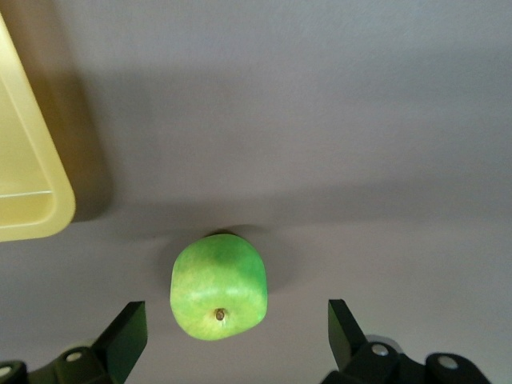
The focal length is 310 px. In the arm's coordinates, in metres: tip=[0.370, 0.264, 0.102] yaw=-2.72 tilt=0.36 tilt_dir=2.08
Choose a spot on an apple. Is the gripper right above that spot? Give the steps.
Apple: at (219, 286)
Going straight down, the gripper lands at: (239, 205)
Offset right in the image ~ -0.014 m
Offset up in the image ~ -0.029 m
Image right, in the arm's axes = (cos(yaw), sin(yaw)) = (cos(-2.72), sin(-2.72)) = (-0.912, -0.409)
Image up, in the arm's axes = (-sin(yaw), cos(yaw)) = (0.409, -0.912)
Move = offset right * image right + offset up * image up = -0.014 * (-0.912, -0.409) + (-0.029) * (0.409, -0.912) = (0.001, 0.032) m
Goal = tip + move = (0.370, 0.264) + (0.001, 0.032) = (0.371, 0.296) m
Distance to move = sqrt(0.001**2 + 0.032**2) = 0.032 m
Lined up (within 0.02 m)? 0.032 >= 0.02, so no
